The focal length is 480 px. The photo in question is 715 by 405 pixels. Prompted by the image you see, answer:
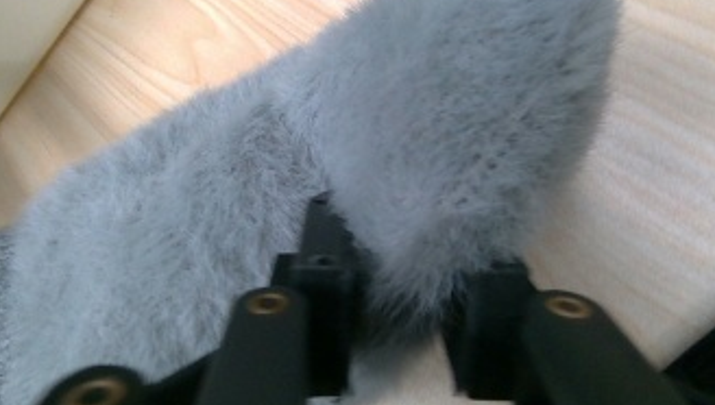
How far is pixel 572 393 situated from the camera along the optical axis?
0.175ft

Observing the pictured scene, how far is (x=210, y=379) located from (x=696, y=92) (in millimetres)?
144

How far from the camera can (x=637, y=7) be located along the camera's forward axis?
0.470 feet

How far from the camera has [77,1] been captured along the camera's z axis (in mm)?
238

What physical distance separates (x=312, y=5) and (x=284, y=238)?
0.419ft

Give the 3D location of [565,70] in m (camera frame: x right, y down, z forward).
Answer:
(0.036, -0.023, 0.082)

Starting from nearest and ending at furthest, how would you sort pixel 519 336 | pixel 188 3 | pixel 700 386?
1. pixel 519 336
2. pixel 700 386
3. pixel 188 3

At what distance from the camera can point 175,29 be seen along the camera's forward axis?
0.217 m

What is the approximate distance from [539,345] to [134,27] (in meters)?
0.238

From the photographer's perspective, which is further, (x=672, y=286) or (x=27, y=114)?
(x=27, y=114)

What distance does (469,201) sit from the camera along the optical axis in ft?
0.270

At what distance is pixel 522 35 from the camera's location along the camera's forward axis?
0.272 feet

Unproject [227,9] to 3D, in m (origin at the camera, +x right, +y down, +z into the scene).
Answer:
(-0.058, -0.086, 0.208)

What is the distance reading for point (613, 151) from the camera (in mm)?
136

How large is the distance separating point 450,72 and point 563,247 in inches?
2.89

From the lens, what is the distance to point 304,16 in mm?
190

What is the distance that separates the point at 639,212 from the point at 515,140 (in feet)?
0.230

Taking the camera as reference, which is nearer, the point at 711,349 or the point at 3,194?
the point at 711,349

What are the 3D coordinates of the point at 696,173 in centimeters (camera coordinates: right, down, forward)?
(9.0, -0.8, 12.7)

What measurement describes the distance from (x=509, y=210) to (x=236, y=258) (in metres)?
0.053

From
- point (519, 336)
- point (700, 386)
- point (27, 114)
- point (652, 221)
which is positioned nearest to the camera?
point (519, 336)

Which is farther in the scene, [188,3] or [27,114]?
[27,114]

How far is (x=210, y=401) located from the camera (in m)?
0.051
